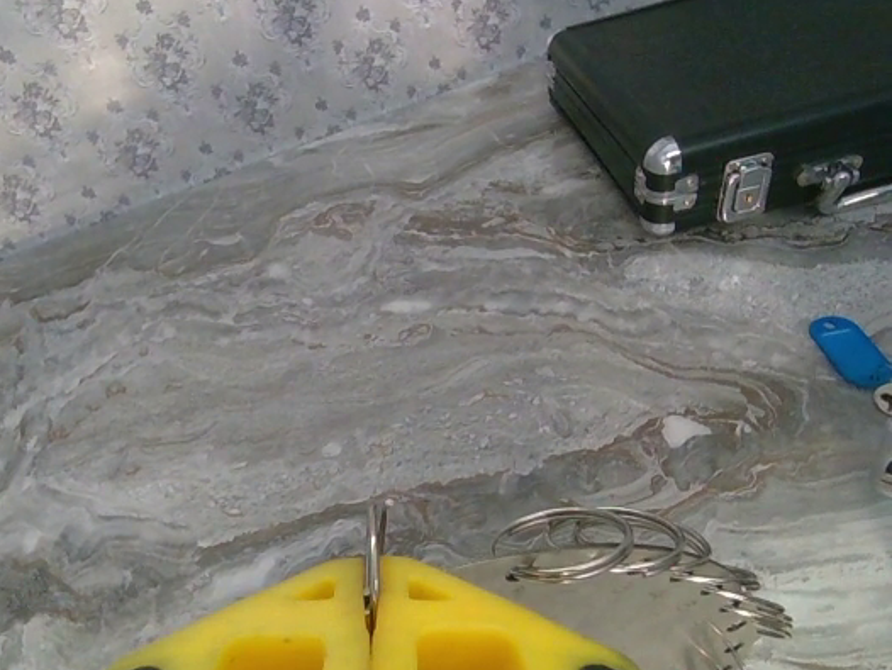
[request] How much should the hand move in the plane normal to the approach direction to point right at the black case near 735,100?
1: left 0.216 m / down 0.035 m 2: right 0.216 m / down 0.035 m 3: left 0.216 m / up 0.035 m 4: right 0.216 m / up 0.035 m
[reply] 4
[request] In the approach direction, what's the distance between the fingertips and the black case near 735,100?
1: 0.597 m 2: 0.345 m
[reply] 2
